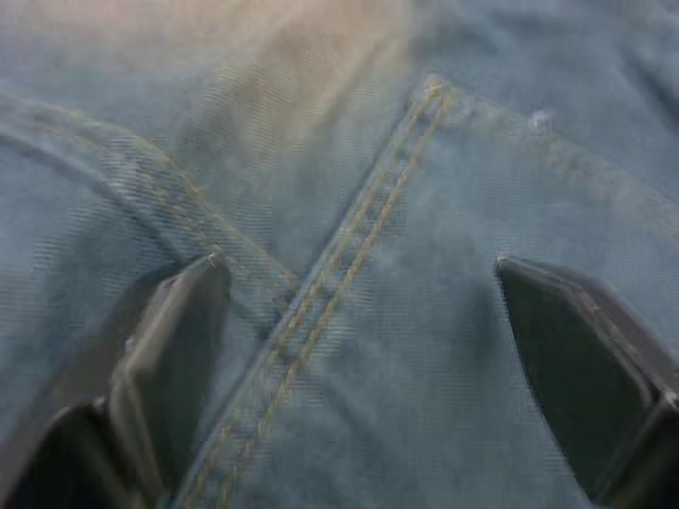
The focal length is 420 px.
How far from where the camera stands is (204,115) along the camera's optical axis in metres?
0.108

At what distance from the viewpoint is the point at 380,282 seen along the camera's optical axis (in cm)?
10.7

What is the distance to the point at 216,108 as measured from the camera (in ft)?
0.360

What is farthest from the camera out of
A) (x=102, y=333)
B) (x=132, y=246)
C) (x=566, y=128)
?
(x=566, y=128)

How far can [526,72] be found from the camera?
5.57 inches

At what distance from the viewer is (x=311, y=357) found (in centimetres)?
9.8

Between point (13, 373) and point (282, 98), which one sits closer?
point (13, 373)

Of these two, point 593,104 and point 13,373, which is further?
point 593,104

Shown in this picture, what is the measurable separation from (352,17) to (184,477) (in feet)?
0.450

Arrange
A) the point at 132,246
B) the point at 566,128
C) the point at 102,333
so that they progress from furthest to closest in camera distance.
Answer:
the point at 566,128 → the point at 132,246 → the point at 102,333

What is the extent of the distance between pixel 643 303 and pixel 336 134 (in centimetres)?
10.1

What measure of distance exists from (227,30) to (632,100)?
5.40 inches

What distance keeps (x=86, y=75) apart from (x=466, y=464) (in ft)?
0.447

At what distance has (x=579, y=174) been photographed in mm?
128

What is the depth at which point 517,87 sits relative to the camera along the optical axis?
138 mm

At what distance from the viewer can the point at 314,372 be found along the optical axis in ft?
0.318

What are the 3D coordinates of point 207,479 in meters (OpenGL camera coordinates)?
(-0.027, -0.046, -0.085)

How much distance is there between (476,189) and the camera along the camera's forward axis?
125mm

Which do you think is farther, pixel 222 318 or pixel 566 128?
pixel 566 128

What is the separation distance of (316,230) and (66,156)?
0.061m

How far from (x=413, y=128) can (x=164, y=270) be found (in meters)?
0.087

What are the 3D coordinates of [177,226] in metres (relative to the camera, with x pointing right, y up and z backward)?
(-0.037, 0.006, -0.096)

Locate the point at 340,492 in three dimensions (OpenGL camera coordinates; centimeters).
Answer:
(0.0, -5.1, -8.9)
